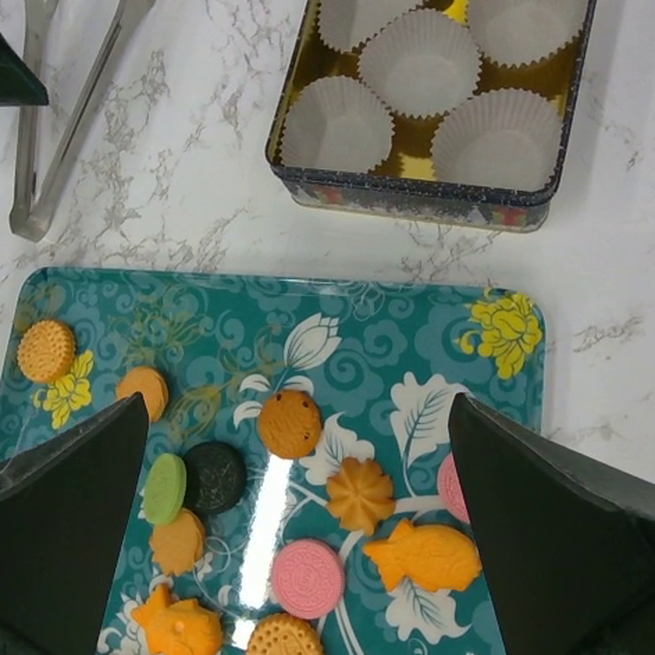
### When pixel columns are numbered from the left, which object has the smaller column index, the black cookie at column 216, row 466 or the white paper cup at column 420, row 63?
The black cookie

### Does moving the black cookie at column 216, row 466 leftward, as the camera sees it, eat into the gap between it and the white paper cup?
No

